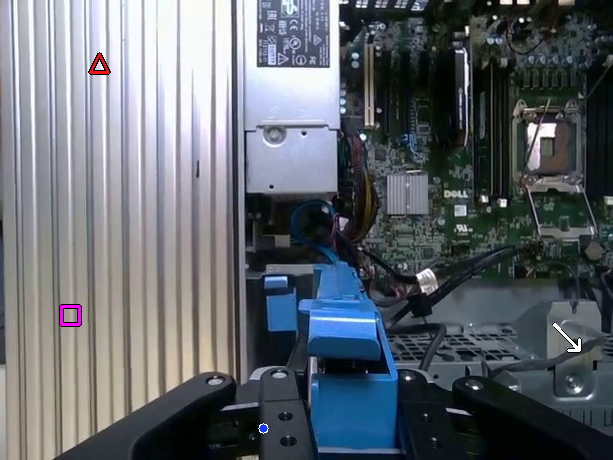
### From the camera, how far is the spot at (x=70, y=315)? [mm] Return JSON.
{"result_mm": 424}

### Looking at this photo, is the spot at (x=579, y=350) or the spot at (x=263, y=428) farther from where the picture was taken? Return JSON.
{"result": "spot at (x=579, y=350)"}

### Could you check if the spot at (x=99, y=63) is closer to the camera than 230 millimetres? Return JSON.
{"result": false}

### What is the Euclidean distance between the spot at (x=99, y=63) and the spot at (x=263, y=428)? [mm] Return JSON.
{"result_mm": 465}

